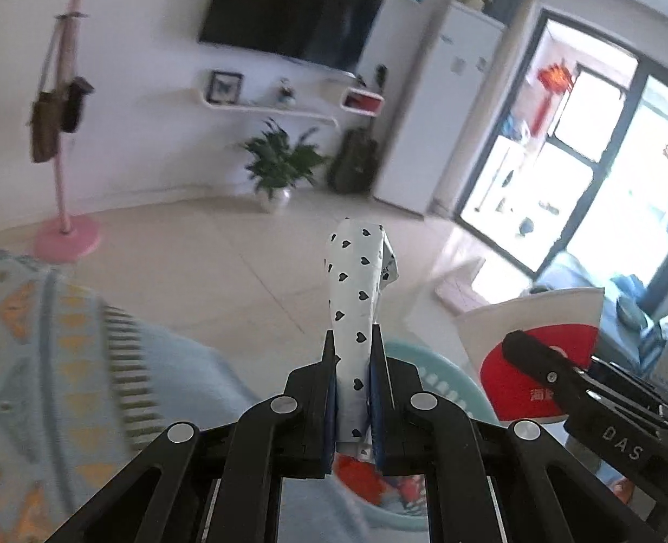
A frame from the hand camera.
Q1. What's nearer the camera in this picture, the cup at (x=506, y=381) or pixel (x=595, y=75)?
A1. the cup at (x=506, y=381)

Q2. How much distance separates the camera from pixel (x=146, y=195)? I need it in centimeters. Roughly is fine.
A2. 160cm

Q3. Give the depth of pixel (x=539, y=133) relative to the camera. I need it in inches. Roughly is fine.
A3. 120in

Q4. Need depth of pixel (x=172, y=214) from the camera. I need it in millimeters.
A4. 1652mm

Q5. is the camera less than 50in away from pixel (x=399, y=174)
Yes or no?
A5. no

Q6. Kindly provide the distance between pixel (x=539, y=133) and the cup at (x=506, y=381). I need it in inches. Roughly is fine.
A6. 158in

